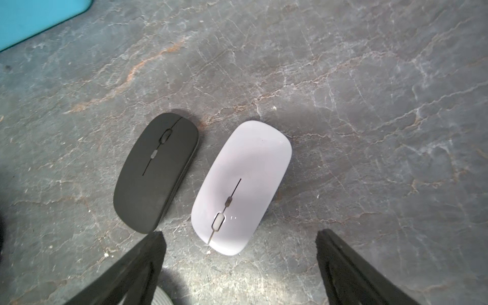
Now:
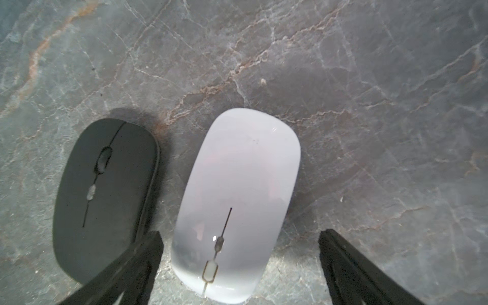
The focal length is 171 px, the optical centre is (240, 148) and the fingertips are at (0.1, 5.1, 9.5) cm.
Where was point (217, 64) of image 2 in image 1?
[246, 93]
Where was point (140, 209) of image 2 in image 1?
[180, 173]
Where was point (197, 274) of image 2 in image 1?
[208, 224]
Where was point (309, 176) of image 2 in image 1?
[297, 175]
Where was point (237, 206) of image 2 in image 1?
[244, 178]
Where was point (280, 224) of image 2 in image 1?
[271, 198]
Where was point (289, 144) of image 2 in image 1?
[284, 147]
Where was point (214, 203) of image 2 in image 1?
[230, 175]
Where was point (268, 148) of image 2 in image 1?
[270, 147]
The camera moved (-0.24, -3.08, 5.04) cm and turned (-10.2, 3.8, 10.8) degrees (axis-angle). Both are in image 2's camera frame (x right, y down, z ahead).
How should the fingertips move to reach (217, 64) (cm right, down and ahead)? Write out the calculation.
Same point in image 1: (246, 93)
Lens distortion: small
Without the rotation = (246, 93) rotated by (10.2, -3.8, -10.8) degrees = (220, 58)
Parallax in y = 58 − 64 = -6 px, too small to triangulate
Depth by eye ≈ 11.5 cm
Right of the camera ≈ -1.5 cm
Down from the camera ≈ -5.2 cm
From the fingertips = (right, down, depth) − fingertips = (-1.5, -5.2, 11.5) − (0.1, 5.1, 9.5) = (-1.6, -10.3, 2.0) cm
Between the fingers? no
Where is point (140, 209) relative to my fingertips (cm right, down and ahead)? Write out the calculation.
Same point in image 1: (180, 173)
Lens distortion: small
Without the rotation = (180, 173) rotated by (10.2, -3.8, -10.8) degrees = (171, 155)
Parallax in y = 155 − 209 = -54 px
Pixels from centre = 155 − 148 = 7 px
Depth = (focal length × move down − pixels from centre × move ahead) ÷ parallax = (171 × (-3.08) − 7 × 5.04) ÷ (-54) = (-526.68 − 35.28) ÷ (-54) = -561.96 ÷ (-54) = 10.4 cm
Right of the camera ≈ -6.1 cm
Down from the camera ≈ 3.5 cm
From the fingertips = (right, down, depth) − fingertips = (-6.1, 3.5, 10.4) − (0.1, 5.1, 9.5) = (-6.2, -1.6, 0.9) cm
Between the fingers? no
